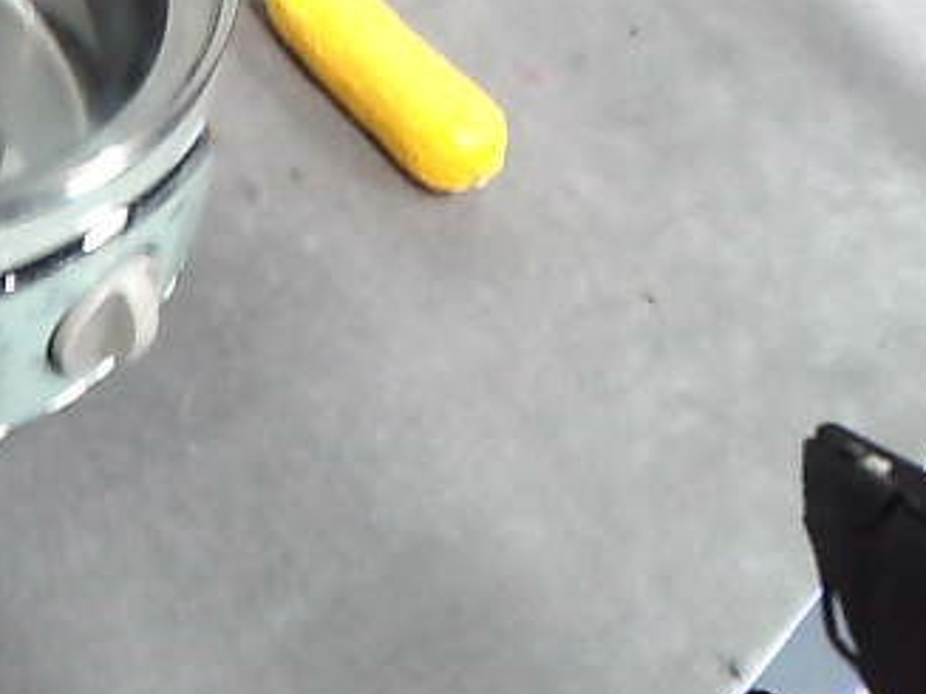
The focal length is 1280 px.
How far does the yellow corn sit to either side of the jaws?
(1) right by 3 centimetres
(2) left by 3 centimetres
1
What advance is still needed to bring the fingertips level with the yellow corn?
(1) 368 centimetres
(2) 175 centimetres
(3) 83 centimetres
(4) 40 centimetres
4
